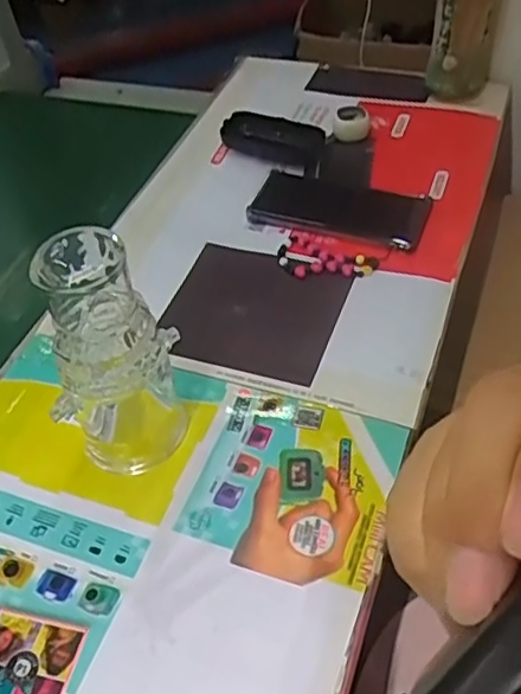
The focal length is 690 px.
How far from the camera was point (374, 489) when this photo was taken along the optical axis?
0.472 meters

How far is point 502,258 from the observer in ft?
3.241

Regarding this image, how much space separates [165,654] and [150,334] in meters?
0.196

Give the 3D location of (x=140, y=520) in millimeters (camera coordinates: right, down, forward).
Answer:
(-82, 119, 468)

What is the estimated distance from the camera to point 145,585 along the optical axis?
0.439 metres

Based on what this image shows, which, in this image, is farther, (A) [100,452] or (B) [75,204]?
(B) [75,204]

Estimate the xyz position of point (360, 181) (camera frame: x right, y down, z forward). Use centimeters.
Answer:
(10.4, -17.2, 72.3)

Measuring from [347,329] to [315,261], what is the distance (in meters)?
0.083

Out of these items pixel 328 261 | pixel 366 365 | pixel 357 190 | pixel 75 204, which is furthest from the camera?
pixel 75 204

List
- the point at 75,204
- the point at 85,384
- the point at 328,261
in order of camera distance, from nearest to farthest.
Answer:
the point at 85,384 < the point at 328,261 < the point at 75,204

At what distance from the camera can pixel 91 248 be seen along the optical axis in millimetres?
416

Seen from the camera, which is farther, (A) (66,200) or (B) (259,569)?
(A) (66,200)

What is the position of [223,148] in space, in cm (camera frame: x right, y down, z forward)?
(-4.0, -21.3, 74.7)

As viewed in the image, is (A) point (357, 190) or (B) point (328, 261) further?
(A) point (357, 190)

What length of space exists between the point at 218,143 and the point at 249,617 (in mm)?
505

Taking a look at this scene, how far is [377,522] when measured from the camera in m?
0.455

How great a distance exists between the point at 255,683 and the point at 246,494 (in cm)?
12.3

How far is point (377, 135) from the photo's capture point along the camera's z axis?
2.499 feet

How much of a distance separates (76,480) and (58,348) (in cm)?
12.1

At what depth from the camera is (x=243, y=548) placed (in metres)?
0.447

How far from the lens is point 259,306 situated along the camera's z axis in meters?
0.600

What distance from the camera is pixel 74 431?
511 mm

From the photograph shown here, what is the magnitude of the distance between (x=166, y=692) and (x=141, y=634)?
3.9 cm
